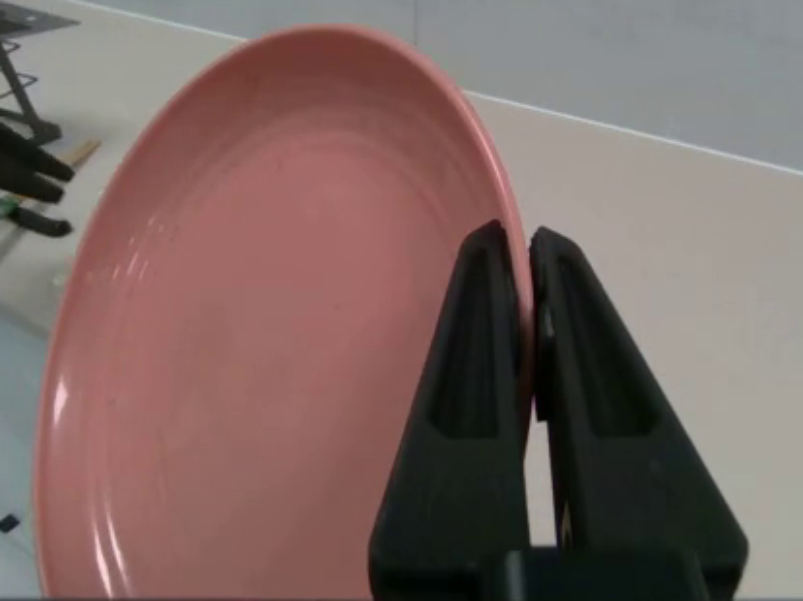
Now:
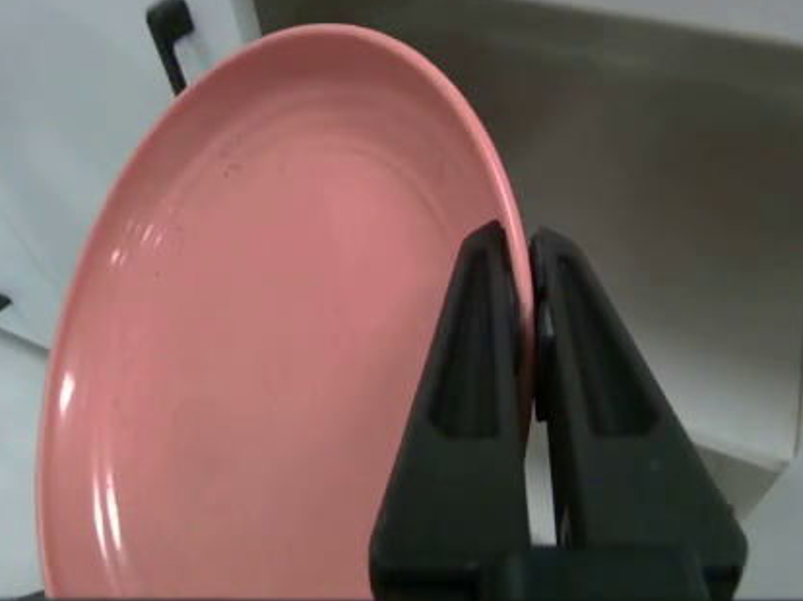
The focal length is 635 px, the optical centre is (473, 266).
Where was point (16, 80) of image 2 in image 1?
hidden
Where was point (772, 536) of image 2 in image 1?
out of view
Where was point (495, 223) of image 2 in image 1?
on the gripper
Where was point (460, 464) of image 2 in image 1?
on the gripper
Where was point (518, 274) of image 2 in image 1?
on the gripper
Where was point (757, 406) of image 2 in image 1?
out of view
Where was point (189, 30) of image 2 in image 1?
hidden
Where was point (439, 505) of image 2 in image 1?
on the gripper
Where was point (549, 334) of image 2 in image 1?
on the gripper
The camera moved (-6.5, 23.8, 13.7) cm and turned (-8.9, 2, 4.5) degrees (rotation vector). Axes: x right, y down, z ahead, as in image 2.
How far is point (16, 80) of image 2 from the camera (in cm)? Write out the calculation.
Match in image 1: hidden, so can't triangulate
Depth by eye ≈ 47.6 cm
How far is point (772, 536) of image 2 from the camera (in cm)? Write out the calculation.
Match in image 1: out of view, so can't triangulate
Depth by eye ≈ 43.9 cm
